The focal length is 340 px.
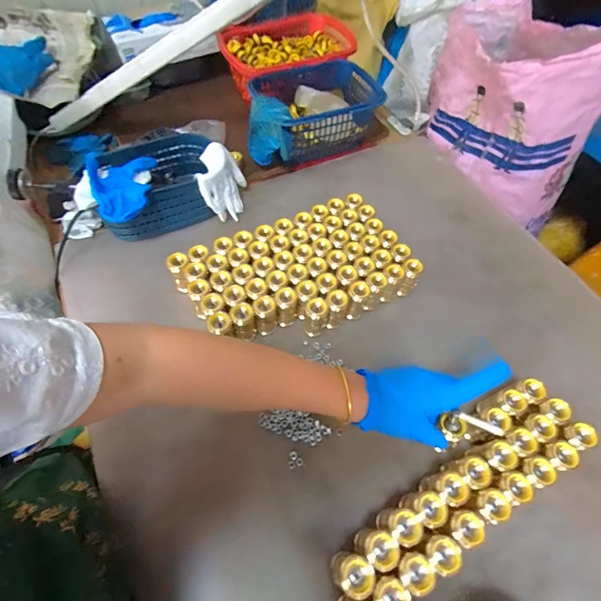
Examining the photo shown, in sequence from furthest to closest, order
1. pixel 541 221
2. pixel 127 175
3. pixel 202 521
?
pixel 541 221, pixel 127 175, pixel 202 521

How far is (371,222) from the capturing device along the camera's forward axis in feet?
1.803

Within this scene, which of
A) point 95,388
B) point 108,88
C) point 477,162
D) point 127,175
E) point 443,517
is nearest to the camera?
point 95,388

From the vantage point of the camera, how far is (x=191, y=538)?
15.20 inches

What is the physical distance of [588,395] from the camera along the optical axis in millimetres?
480

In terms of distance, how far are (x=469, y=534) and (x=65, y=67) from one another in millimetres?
1046

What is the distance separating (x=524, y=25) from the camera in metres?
0.682

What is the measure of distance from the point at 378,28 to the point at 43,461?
136.6 cm

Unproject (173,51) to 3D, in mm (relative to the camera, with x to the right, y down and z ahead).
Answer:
(-205, -404, 549)

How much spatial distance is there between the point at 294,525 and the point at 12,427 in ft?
1.033

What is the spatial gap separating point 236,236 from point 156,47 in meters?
0.341

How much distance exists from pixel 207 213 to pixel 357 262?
28.9 centimetres

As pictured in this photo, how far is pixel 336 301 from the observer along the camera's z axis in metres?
0.473

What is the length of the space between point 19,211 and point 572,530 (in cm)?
94.4

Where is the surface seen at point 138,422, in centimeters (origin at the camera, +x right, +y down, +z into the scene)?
(-19.3, 14.6, 40.5)

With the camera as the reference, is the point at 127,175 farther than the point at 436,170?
No

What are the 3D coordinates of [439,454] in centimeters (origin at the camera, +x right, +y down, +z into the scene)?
(17.2, 19.0, 41.7)

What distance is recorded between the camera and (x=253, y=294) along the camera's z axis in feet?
1.560

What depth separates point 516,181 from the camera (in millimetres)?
661

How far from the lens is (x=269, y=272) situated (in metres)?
0.494

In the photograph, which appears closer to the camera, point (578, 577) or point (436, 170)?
point (578, 577)

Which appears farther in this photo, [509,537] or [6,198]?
[6,198]

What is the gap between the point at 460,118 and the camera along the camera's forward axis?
702 millimetres
